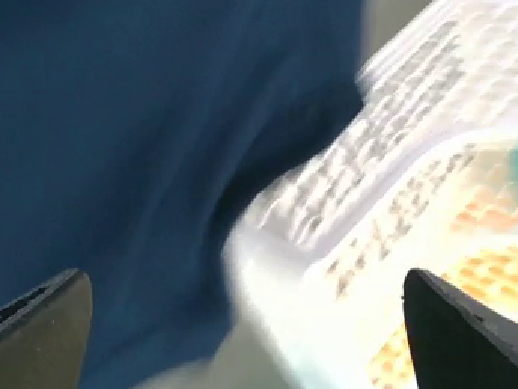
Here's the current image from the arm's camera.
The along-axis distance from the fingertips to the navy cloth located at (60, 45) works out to 13.1 centimeters.
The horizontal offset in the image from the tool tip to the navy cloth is 8.0 centimeters to the left.
